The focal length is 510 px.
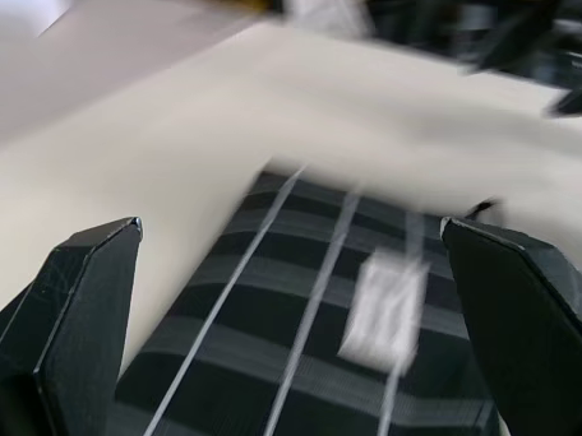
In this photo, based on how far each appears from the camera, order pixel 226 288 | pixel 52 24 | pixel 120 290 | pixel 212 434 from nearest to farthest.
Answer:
pixel 120 290 < pixel 212 434 < pixel 226 288 < pixel 52 24

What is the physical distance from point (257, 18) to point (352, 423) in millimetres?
637

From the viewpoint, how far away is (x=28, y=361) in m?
0.057

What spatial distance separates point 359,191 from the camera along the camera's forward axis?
33.2 centimetres

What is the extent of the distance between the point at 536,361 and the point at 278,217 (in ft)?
0.733

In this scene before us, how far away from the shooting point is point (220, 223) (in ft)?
0.918

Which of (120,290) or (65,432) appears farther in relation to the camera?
(120,290)

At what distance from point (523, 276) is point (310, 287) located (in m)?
0.173

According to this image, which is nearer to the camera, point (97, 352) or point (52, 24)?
point (97, 352)

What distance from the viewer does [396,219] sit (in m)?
0.311

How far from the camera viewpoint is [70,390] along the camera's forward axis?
6.3 centimetres

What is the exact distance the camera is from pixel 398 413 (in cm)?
19.7

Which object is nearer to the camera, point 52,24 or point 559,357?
point 559,357

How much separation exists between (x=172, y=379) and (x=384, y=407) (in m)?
0.083

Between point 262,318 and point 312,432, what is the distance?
0.190 feet

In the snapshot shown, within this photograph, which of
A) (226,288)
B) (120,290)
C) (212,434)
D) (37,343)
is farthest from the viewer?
(226,288)

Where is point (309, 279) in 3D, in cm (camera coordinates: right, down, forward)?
(0.9, 3.1, 25.2)

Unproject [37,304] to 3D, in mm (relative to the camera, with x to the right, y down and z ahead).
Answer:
(-33, 11, 64)

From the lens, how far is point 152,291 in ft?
0.752

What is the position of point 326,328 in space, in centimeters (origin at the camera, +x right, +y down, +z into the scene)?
(1.6, 4.9, 22.6)

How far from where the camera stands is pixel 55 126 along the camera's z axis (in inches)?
13.55

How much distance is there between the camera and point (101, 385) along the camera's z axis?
74 millimetres

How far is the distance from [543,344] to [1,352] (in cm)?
7.2
